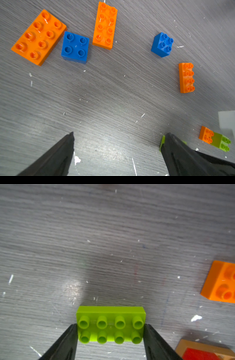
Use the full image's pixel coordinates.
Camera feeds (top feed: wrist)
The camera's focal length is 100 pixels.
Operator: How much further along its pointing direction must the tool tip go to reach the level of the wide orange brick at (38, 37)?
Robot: Around 7.5 cm
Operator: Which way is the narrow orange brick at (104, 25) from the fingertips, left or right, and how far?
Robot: Left by 2.0 cm
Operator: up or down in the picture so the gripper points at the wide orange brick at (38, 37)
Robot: Up
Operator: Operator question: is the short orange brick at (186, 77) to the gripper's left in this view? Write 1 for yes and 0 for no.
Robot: 0
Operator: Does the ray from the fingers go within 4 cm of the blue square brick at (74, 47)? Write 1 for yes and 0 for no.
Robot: 0
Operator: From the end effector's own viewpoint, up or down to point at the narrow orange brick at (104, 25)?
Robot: Up
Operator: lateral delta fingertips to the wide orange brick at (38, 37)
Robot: Left by 10.1 cm
